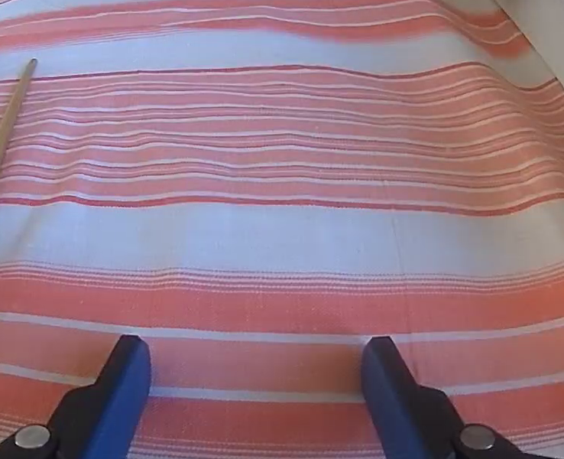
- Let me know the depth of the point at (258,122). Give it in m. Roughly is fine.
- Roughly 0.18 m.
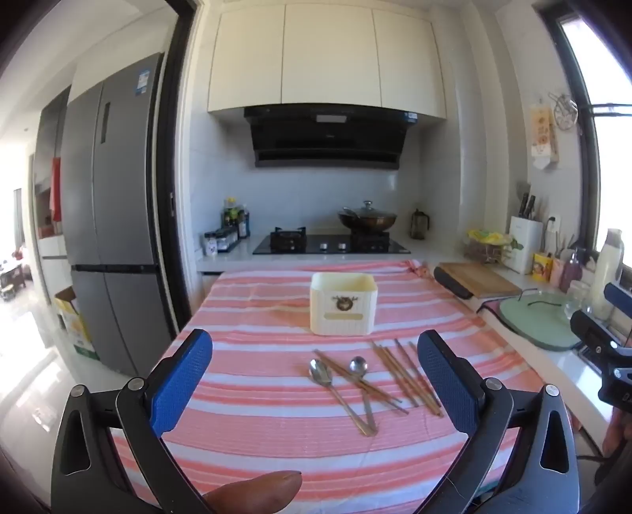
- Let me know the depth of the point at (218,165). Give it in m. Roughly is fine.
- Roughly 1.24 m.
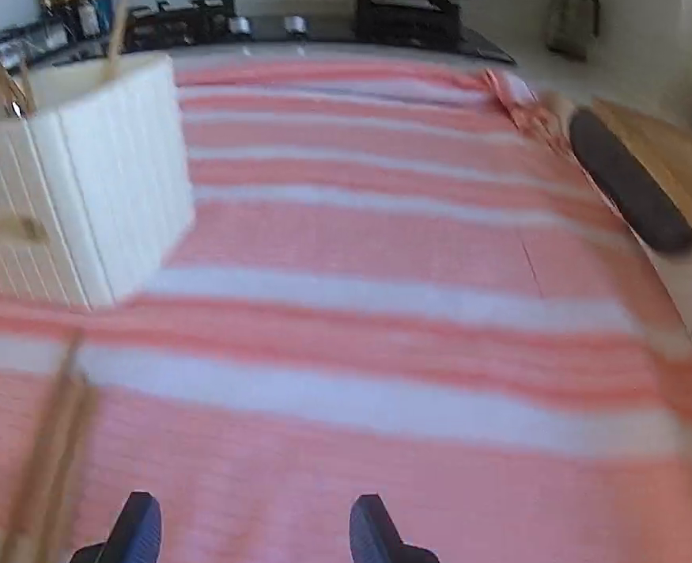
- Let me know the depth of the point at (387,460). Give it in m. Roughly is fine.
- Roughly 0.19 m.
